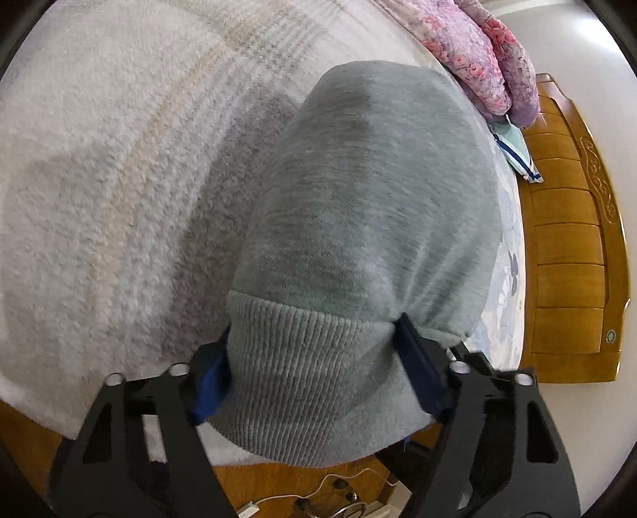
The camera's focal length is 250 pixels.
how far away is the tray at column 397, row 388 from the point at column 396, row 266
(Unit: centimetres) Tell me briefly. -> I can't tell, because I don't see any tray.
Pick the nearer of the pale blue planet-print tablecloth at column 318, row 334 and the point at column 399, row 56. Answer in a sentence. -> I don't see any pale blue planet-print tablecloth in this image.
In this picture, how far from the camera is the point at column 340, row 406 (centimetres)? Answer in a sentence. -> Relative to the camera, the point at column 340, row 406 sits at a depth of 8.0 centimeters.
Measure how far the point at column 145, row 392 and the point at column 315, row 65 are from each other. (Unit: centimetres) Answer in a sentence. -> The straight-line distance between the point at column 145, row 392 and the point at column 315, row 65 is 24.2 centimeters.
